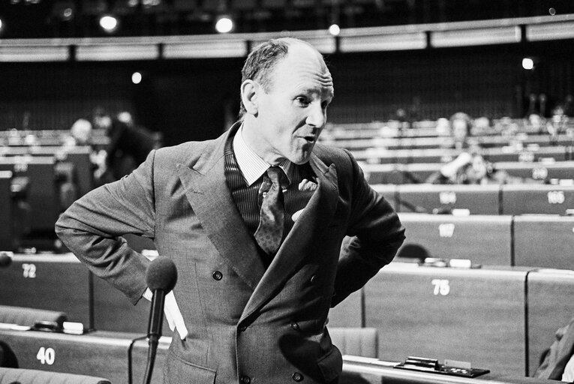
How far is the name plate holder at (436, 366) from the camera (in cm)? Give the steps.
Edges: (399, 363), (488, 373)
Physical size: about 25.6 cm
Size in the image = sqrt((488 - 399)^2 + (373 - 363)^2) = 90 px
Focal length: about 710 px
Depth = focal length * physical size / size in the image = 710 * 25.6 / 90 = 202.0 cm
